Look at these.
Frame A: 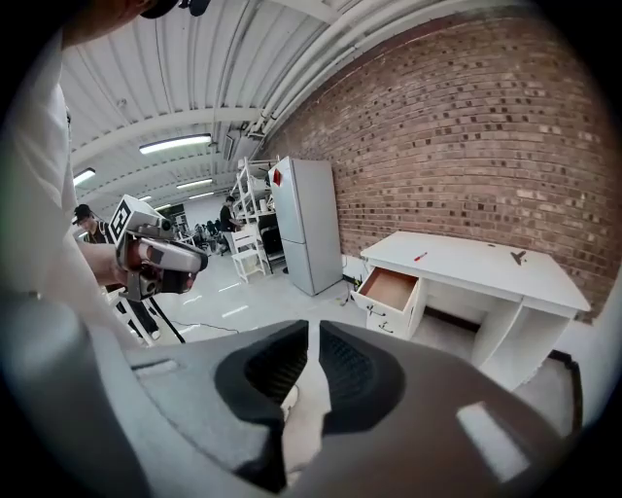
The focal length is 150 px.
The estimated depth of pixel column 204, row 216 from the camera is 5.0 m.
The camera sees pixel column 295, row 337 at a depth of 0.1 m.
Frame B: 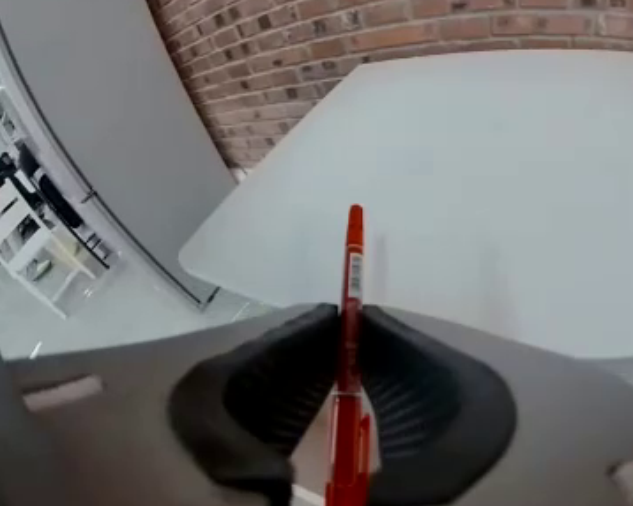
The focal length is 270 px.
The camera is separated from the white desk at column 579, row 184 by 0.2 m.
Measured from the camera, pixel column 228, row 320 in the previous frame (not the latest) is 1.4 m away.
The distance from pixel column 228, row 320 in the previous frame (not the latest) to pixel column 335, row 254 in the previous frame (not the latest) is 1.5 m.
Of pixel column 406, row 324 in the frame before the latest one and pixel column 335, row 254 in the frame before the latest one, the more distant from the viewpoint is pixel column 335, row 254 in the frame before the latest one.
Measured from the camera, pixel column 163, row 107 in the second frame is 0.8 m away.
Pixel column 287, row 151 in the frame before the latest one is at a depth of 2.3 m.
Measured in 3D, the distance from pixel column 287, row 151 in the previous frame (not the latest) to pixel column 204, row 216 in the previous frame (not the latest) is 4.7 m.
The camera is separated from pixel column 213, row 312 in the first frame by 1.6 m.
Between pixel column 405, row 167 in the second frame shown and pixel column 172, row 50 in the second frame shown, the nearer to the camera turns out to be pixel column 405, row 167 in the second frame shown.
